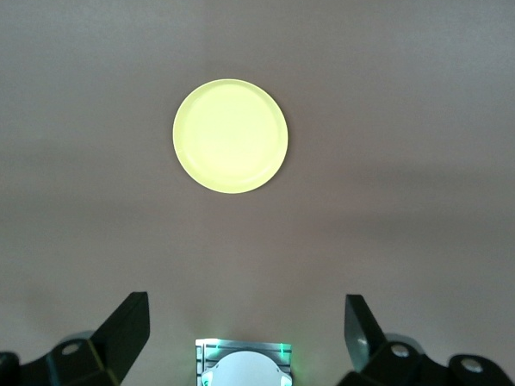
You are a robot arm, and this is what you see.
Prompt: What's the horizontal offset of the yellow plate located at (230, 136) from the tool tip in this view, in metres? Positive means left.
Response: 0.055

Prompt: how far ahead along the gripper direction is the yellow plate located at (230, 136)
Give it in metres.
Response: 0.399

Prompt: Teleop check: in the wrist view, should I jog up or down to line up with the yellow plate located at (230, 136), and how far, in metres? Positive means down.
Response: -0.088

